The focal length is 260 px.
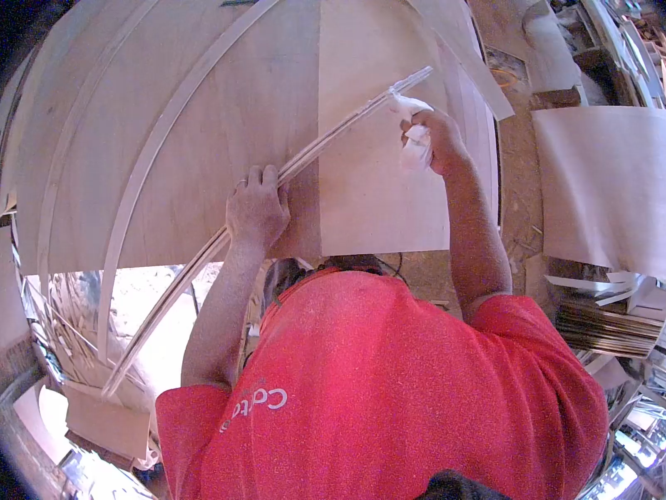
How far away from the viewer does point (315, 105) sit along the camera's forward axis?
1.411ft

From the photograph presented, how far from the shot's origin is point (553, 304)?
1.526 m

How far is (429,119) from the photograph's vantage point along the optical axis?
0.335m

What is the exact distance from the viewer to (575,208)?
3.788 feet

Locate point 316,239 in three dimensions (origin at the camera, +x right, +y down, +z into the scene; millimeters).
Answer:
(-31, -19, 477)

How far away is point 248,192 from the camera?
1.263 feet

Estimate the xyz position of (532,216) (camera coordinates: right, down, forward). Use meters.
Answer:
(1.347, -0.243, 1.345)

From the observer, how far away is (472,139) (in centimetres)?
46.5

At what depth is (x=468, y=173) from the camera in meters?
0.337

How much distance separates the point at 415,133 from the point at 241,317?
0.386 meters

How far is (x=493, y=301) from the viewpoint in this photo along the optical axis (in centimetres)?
31.2

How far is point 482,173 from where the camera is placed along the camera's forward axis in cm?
48.4

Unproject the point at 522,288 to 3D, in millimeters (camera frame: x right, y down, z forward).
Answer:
(1399, 279, 1502)

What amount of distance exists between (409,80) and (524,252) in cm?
165.2
